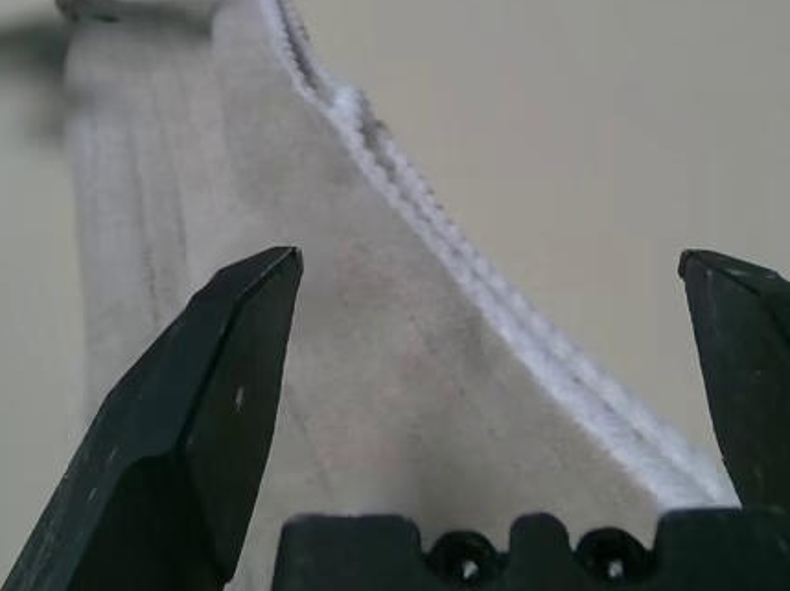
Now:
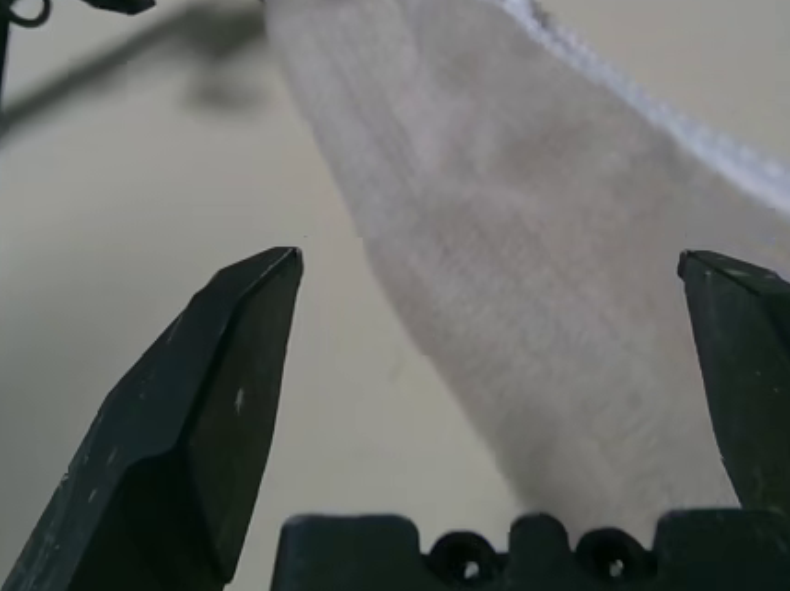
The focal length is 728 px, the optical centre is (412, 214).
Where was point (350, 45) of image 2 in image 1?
[152, 118]
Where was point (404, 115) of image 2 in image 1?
[188, 222]
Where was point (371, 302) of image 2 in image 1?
hidden
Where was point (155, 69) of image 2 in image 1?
out of view
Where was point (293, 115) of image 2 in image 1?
[59, 193]
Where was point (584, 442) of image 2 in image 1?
out of view
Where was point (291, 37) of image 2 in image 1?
[88, 93]
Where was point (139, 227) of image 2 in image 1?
out of view
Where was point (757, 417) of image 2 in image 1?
on the gripper
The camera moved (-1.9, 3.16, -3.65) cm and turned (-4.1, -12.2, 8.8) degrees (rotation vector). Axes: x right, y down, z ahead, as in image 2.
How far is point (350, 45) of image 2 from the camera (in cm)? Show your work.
In image 1: (152, 118)
Lens distortion: small
Without the rotation = (152, 118) rotated by (4.1, 12.2, -8.8) degrees = (300, 99)
Shift in y = 99 − 45 = 54 px
Pixels from centre = 99 − 214 = -115 px
Depth = (focal length × move down − pixels from centre × move ahead) ÷ shift = (728 × 3.16 − (-115) × (-3.65)) ÷ 54 = (2300.48 − 419.75) ÷ 54 = 1880.73 ÷ 54 = 34.8 cm
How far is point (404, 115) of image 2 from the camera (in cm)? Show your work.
In image 1: (188, 222)
Lens distortion: small
Without the rotation = (188, 222) rotated by (4.1, 12.2, -8.8) degrees = (349, 192)
Shift in y = 192 − 115 = 77 px
Pixels from centre = 192 − 214 = -22 px
Depth = (focal length × move down − pixels from centre × move ahead) ÷ shift = (728 × 3.16 − (-22) × (-3.65)) ÷ 77 = (2300.48 − 80.3) ÷ 77 = 2220.18 ÷ 77 = 28.8 cm
